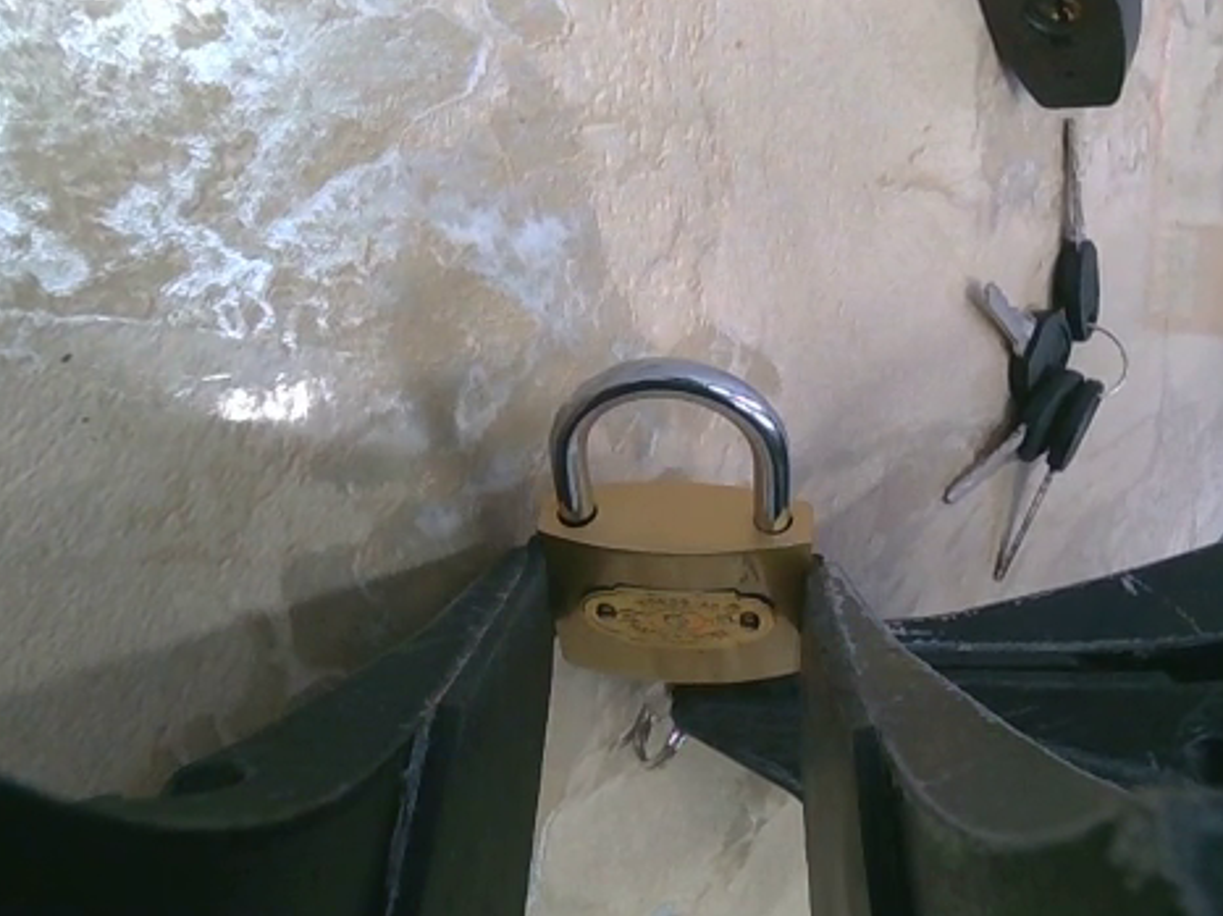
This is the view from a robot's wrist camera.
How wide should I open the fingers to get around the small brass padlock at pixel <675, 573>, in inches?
1.4 in

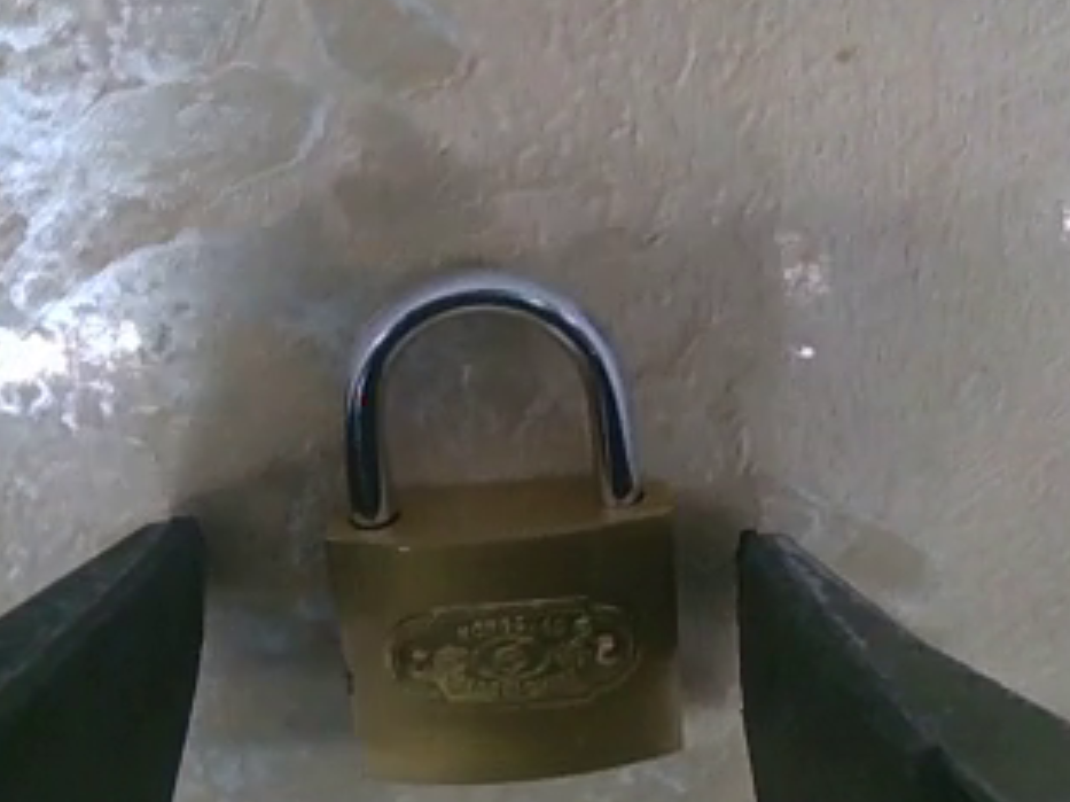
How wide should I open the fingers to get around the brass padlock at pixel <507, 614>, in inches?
1.4 in

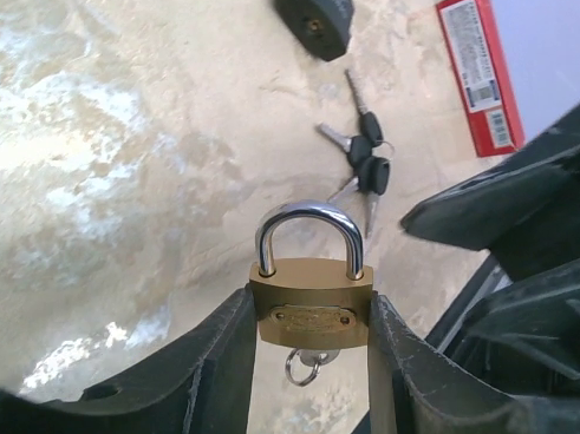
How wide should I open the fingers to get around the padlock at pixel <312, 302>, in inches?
1.4 in

